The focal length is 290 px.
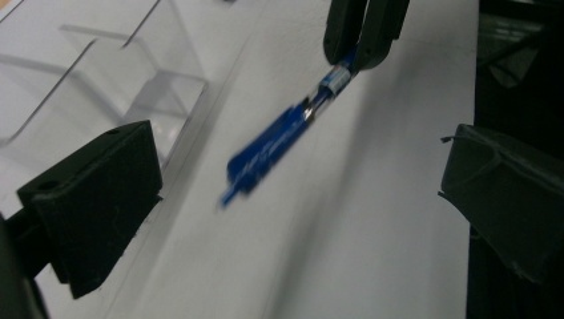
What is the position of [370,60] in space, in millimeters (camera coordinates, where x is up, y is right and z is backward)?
(49, 43, -142)

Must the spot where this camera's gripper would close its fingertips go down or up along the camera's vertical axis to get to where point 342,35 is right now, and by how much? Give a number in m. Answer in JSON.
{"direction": "up", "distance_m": 0.059}

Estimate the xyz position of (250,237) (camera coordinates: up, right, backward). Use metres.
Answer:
(-0.051, -0.021, -0.190)

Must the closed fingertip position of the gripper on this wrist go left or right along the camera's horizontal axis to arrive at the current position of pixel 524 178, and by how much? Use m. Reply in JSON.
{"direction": "right", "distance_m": 0.050}

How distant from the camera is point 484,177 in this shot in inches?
2.93

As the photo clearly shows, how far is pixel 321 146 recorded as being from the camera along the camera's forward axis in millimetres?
216

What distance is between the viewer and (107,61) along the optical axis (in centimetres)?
27.9

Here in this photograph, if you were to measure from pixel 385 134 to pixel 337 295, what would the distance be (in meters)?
0.12

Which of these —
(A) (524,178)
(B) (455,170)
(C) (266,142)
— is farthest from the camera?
(C) (266,142)

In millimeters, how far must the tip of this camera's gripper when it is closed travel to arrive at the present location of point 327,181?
101

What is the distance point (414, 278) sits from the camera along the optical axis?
17.1 centimetres

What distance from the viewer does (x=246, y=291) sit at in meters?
0.18

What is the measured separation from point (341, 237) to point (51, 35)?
358 millimetres

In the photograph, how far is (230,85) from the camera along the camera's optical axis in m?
0.25

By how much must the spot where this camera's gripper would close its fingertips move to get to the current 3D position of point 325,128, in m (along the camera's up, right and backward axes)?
(0.020, 0.028, -0.115)

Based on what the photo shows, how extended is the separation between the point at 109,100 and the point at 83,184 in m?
0.23

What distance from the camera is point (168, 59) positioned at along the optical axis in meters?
0.20

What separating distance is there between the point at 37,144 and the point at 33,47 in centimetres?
13.0

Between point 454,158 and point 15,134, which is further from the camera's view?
point 15,134

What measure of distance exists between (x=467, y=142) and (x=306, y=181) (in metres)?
0.13

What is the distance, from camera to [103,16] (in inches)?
12.22

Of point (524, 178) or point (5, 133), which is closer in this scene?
point (524, 178)

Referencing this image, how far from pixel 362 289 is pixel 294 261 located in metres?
0.04

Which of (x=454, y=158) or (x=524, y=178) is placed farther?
(x=454, y=158)

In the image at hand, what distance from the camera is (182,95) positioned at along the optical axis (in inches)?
9.87

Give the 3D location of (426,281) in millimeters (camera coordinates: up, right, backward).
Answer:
(-72, 85, -170)

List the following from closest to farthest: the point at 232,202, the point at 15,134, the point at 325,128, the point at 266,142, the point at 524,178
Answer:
the point at 524,178
the point at 266,142
the point at 232,202
the point at 325,128
the point at 15,134
